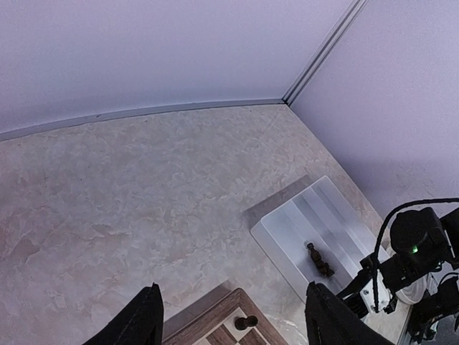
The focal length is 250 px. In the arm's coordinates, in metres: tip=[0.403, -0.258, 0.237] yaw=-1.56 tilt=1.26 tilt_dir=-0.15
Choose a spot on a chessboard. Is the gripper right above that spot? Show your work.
Chessboard: pixel (212, 328)
Where the gripper would land: (148, 340)
Gap right in the image ≈ 0.071 m
Gap up in the image ≈ 0.021 m
Image right, in the arm's axes = (cos(yaw), sin(yaw)) = (cos(-1.56), sin(-1.56)) = (0.011, -1.000)
Image up, in the arm's axes = (-sin(yaw), cos(yaw)) = (1.000, 0.011)
Move = gap right × image right + gap up × image up = 0.071 × (0.011, -1.000) + 0.021 × (1.000, 0.011) = (0.022, -0.071) m
Goal = tip + move = (0.403, -0.258) + (0.022, -0.071) = (0.425, -0.329) m
Distance to move = √(0.022² + (-0.071)²) = 0.074 m
Lined up (within 0.02 m)? 0.074 ≥ 0.02, so no
